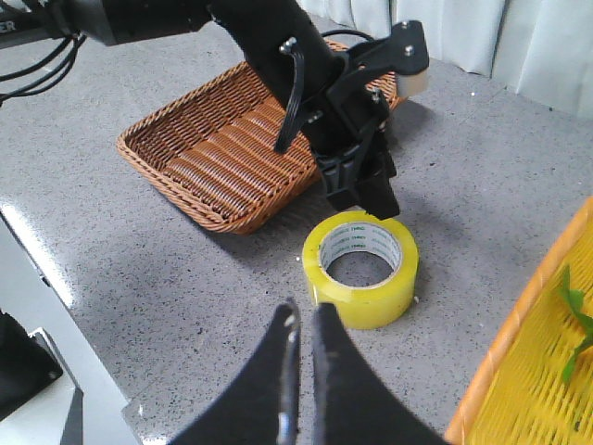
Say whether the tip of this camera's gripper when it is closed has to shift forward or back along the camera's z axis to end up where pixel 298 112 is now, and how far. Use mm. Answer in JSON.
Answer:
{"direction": "forward", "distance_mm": 214}

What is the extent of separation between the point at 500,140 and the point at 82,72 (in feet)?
2.321

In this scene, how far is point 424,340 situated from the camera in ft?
1.375

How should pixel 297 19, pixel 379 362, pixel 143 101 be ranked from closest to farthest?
pixel 297 19 → pixel 379 362 → pixel 143 101

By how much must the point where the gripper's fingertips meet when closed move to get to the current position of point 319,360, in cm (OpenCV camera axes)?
(0.3, -0.4, -3.2)

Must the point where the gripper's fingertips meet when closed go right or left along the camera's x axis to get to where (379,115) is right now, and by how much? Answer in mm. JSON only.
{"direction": "right", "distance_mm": 62}

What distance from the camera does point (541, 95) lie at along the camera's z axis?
23.85 inches

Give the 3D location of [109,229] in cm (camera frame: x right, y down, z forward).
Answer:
(-23.2, 2.0, 55.5)

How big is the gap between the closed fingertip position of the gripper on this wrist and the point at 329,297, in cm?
29.8

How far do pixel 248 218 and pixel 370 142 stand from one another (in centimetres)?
15.1

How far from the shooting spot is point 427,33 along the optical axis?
0.694 metres

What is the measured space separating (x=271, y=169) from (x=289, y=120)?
0.822 ft

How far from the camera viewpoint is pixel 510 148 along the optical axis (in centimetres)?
56.8

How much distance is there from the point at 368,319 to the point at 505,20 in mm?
447

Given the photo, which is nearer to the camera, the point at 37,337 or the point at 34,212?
the point at 37,337

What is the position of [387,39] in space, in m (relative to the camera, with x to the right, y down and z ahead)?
(0.066, -0.130, 0.342)

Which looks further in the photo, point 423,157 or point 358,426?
point 423,157

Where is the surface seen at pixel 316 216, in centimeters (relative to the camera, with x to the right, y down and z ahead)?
(1.9, 0.4, 53.1)

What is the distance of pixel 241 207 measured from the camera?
1.761 ft

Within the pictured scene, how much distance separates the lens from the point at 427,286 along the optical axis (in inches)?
17.93

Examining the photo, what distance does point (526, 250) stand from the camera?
469 millimetres

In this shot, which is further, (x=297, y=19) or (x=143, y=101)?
(x=143, y=101)

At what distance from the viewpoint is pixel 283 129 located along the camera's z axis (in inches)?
13.03

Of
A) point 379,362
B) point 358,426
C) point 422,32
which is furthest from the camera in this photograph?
point 379,362

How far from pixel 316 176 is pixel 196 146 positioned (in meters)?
0.193

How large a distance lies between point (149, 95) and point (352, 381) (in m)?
0.749

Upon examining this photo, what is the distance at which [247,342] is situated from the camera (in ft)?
1.428
